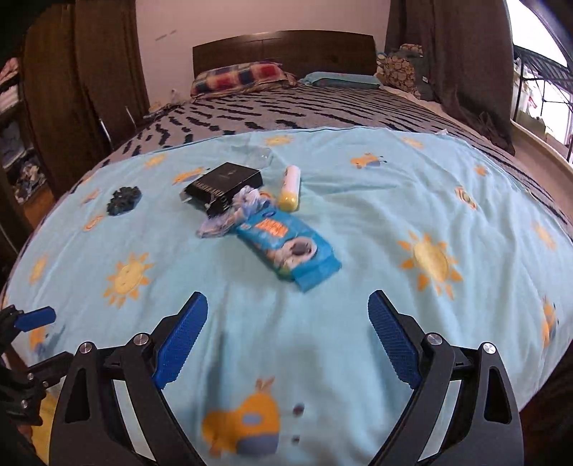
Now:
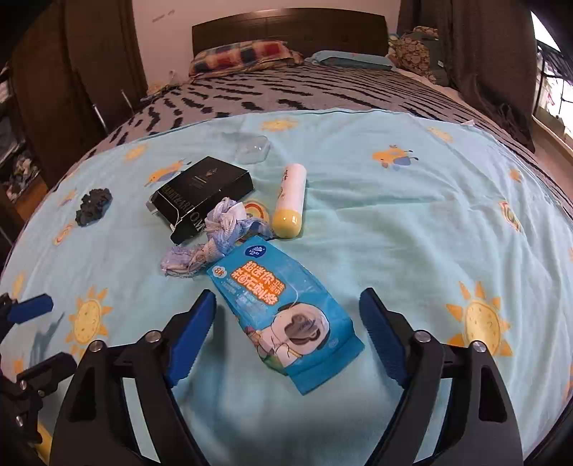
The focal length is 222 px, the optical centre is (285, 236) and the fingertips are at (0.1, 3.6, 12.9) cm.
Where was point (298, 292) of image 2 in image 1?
[297, 232]
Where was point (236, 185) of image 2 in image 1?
[251, 180]
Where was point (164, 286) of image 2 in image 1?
[200, 244]
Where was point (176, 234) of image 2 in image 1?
[211, 209]
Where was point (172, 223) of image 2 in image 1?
[207, 203]
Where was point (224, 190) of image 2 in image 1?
[244, 183]
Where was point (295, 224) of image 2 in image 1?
[294, 202]
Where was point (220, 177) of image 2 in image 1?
[239, 175]
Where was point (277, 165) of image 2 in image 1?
[279, 168]
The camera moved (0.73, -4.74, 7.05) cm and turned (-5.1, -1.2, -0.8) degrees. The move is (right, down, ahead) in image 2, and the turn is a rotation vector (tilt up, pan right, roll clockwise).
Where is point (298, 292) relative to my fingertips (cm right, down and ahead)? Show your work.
Same point in image 1: (297, 232)
Lens distortion: small
Corrected for the turn = (297, 232) rotated by (5.1, 1.2, 0.8) degrees = (302, 212)
Disparity in y = 212 - 292 = -80 px
Pixels from centre = 212 - 236 = -24 px
Depth = (focal length * move down - pixels from centre * move ahead) / disparity = (222 * (-4.74) - (-24) * 7.05) / (-80) = (-1052.28 - (-169.2)) / (-80) = -883.08 / (-80) = 11.0 cm
Right of the camera = (x - centre x) * depth / focal length = (298 - 285) * 11.0 / 222 = 0.6 cm
Down from the camera = (y - centre y) * depth / focal length = (292 - 236) * 11.0 / 222 = 2.8 cm
Offset = (right, down, depth) - fingertips = (0.6, 2.8, 11.0) - (0.1, 3.6, 12.9) = (0.5, -0.8, -1.9) cm
Is that point where the fingertips would close? maybe
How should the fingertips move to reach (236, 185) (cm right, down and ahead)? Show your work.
Same point in image 1: (251, 180)
Lens distortion: small
Corrected for the turn = (251, 180) rotated by (5.1, 1.2, 0.8) degrees = (256, 158)
Disparity in y = 158 - 185 = -27 px
Pixels from centre = 158 - 236 = -78 px
Depth = (focal length * move down - pixels from centre * move ahead) / disparity = (222 * (-4.74) - (-78) * 7.05) / (-27) = (-1052.28 - (-549.9)) / (-27) = -502.38 / (-27) = 18.6 cm
Right of the camera ~ -4.3 cm
Down from the camera ~ -4.4 cm
Offset = (right, down, depth) - fingertips = (-4.3, -4.4, 18.6) - (0.1, 3.6, 12.9) = (-4.4, -8.0, 5.7) cm
Is that point where the fingertips would close? no
